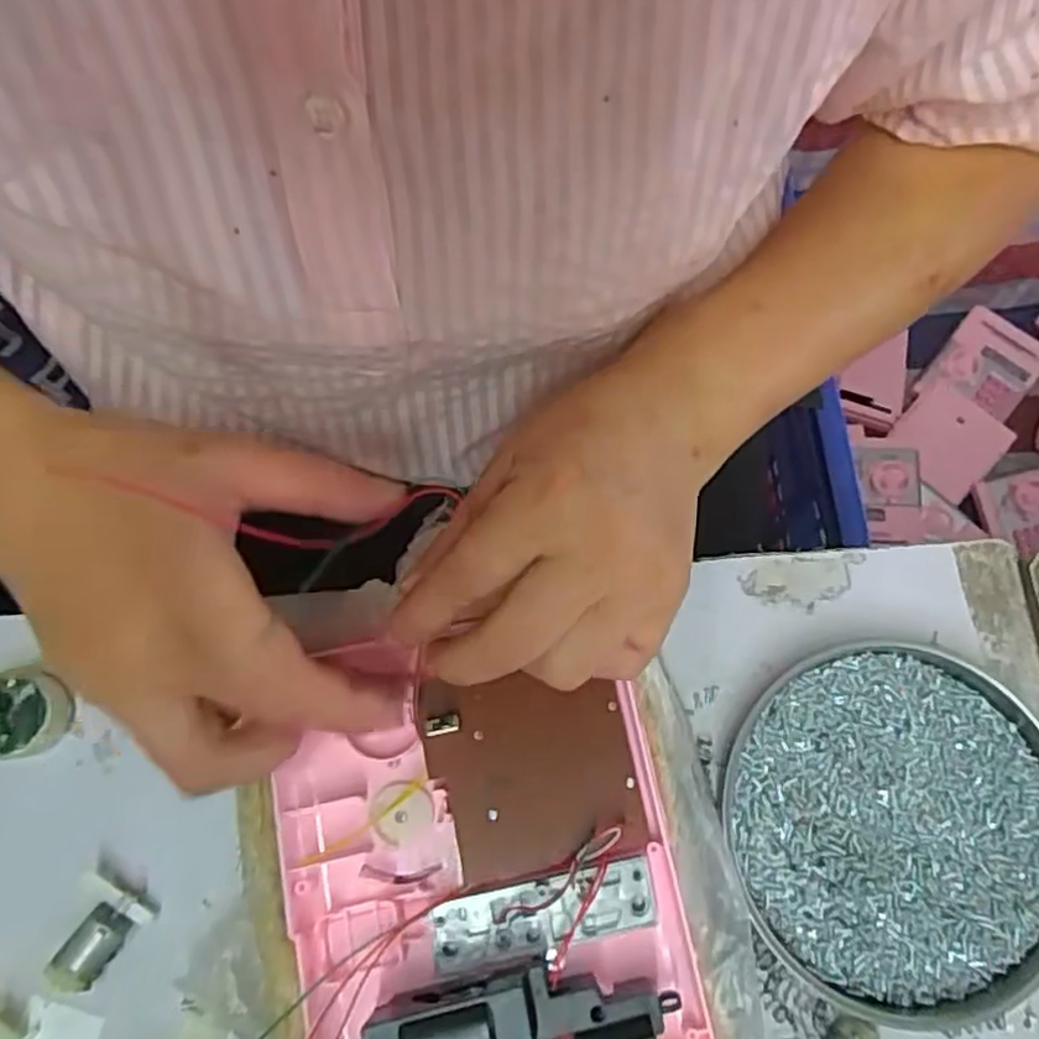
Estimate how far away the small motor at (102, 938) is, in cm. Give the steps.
Opposite edges: (129, 883), (62, 993)
Actual size ~ 4.7 cm
Size in pixels = sqrt((129 - 62)**2 + (993 - 883)**2) = 129 px
Focal length ~ 800 px
Distance from the camera = focal length * actual size / size in pixels = 800 * 4.7 / 129 = 29.1 cm
